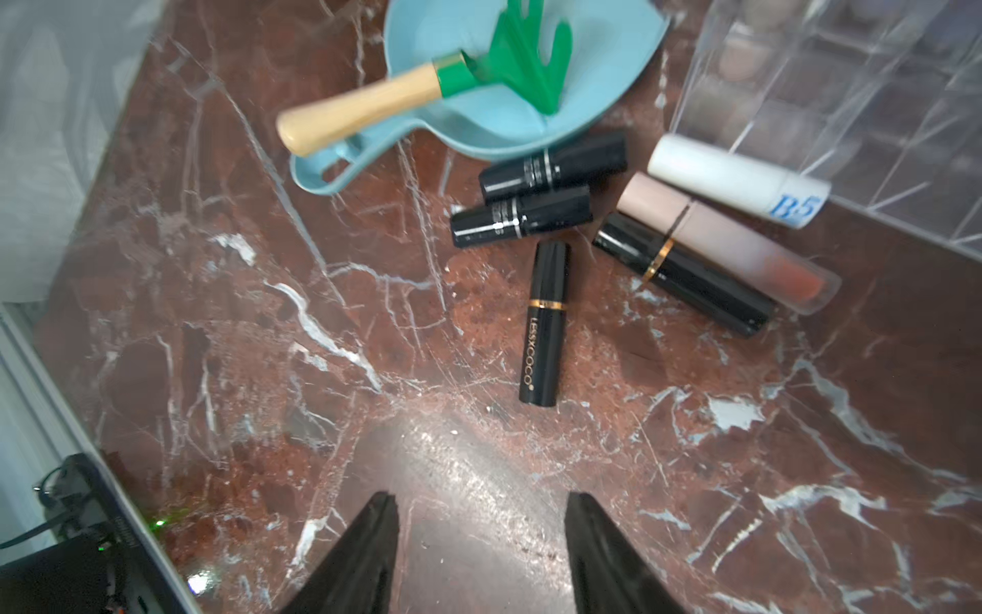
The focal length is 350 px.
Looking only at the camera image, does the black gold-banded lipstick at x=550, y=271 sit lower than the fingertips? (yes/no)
No.
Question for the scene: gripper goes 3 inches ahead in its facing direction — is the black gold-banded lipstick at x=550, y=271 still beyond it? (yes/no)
Yes
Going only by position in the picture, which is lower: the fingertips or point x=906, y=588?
In the picture, point x=906, y=588 appears lower than the fingertips.
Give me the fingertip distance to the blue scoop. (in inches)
It measures 7.4 inches.
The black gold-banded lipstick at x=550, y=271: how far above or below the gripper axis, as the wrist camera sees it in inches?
1.0 inches up in the tool frame.
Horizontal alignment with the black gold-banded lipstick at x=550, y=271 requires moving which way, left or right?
From what I can see, right.
